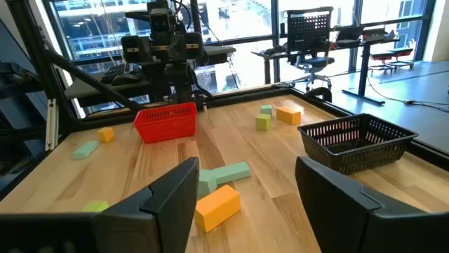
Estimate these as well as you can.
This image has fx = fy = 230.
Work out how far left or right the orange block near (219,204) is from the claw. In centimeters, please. Left by 2.4 centimeters
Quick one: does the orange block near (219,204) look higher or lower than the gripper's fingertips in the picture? Lower
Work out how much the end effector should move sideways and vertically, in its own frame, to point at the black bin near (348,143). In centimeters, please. Right by 22.9 centimeters; down by 13.6 centimeters
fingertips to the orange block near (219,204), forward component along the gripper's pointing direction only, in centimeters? 14.8 centimeters
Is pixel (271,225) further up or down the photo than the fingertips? Down
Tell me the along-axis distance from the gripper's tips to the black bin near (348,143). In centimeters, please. 32.0 centimeters
